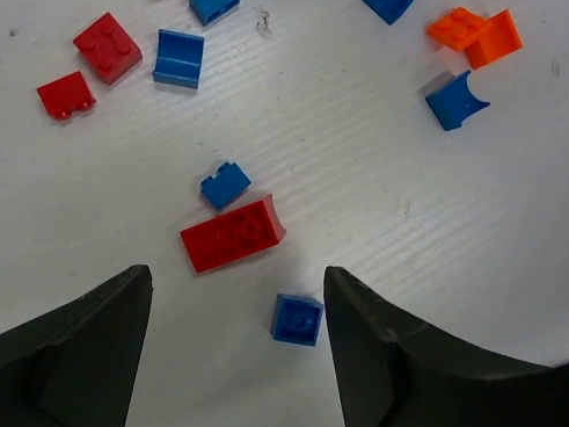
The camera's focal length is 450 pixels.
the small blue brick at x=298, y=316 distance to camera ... 16.5 cm
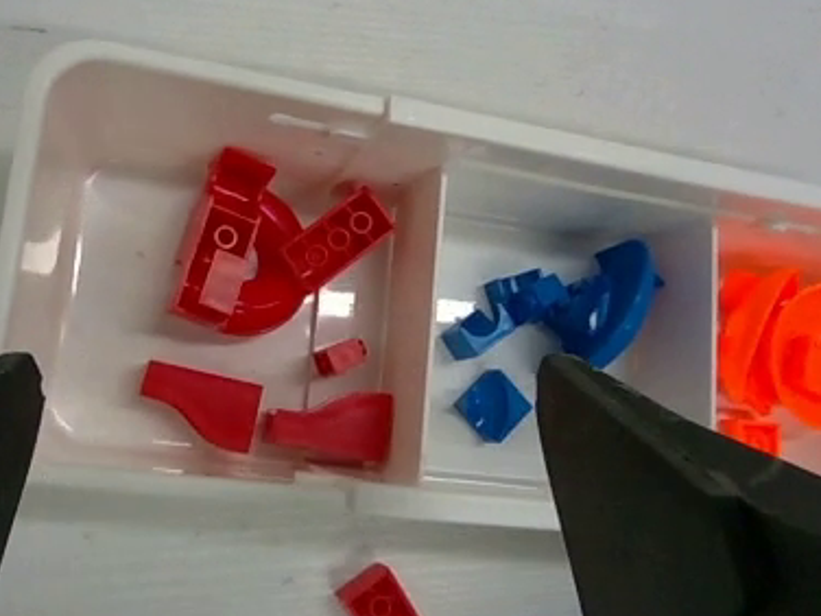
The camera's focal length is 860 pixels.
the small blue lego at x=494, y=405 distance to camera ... 25.5 cm
